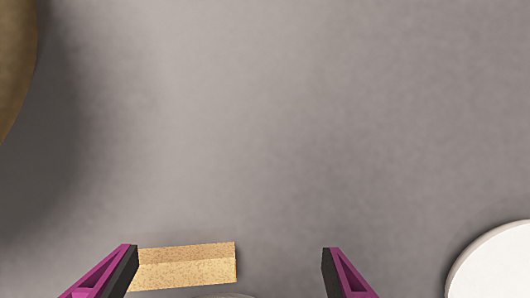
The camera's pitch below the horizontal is 67°.
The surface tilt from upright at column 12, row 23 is 11°.
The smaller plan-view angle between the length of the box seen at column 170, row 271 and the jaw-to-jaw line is 2°.
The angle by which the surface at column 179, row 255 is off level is 90°.
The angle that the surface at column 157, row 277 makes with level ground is 0°.
